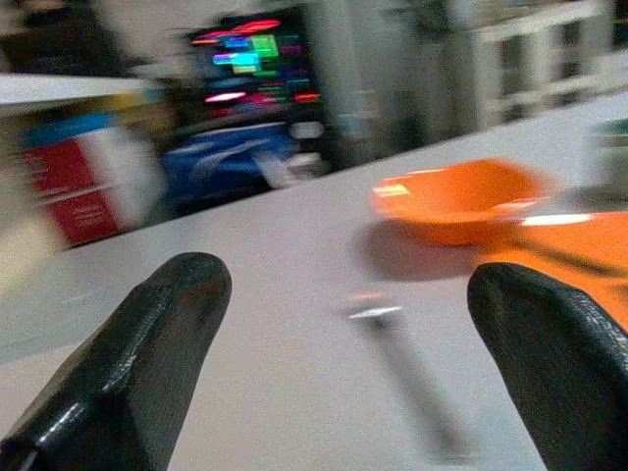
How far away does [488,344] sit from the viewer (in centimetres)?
9.7

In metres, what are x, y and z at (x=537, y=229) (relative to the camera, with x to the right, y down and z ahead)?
(0.238, -0.006, 0.431)

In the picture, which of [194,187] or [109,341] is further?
[194,187]

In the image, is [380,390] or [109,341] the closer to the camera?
[109,341]

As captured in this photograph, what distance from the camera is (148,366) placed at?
0.206 ft

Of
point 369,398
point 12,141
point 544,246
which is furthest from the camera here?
point 12,141

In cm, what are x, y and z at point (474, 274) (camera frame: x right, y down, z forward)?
(3.9, 1.0, 10.0)

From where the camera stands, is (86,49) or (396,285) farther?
(86,49)

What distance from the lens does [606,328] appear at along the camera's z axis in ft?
0.214

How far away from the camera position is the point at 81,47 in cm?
92.9

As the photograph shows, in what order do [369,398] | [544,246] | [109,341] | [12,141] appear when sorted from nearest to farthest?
1. [109,341]
2. [369,398]
3. [544,246]
4. [12,141]

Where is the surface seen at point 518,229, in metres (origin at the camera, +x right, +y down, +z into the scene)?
(0.221, -0.006, 0.438)

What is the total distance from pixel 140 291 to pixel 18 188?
0.938 metres

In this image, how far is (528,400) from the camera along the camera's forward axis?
0.080 metres

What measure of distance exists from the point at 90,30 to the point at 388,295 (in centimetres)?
98.9

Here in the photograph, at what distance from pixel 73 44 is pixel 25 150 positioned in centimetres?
30.1

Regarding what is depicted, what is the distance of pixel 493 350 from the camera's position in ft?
0.311

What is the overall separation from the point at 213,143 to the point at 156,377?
0.882 meters

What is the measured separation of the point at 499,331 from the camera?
0.090 metres

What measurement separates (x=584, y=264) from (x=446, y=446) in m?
0.230

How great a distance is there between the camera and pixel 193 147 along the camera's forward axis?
895 mm

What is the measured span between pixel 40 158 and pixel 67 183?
68mm

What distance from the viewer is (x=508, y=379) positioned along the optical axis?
0.088 metres
